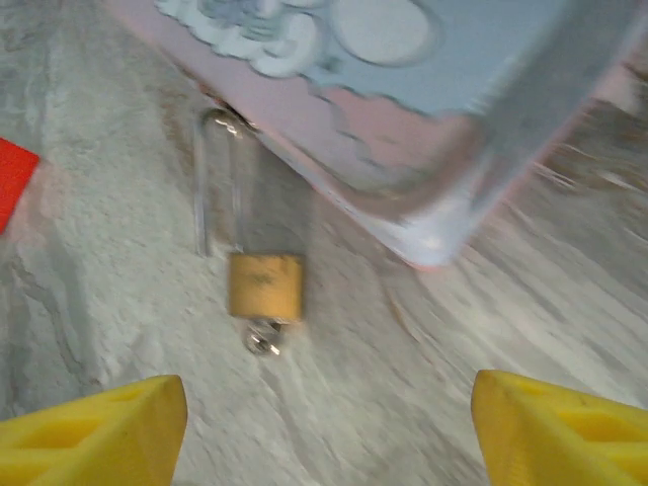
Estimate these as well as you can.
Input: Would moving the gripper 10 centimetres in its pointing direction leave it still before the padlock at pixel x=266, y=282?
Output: No.
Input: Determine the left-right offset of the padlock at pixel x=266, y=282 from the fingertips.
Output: Left: 2.3 centimetres.
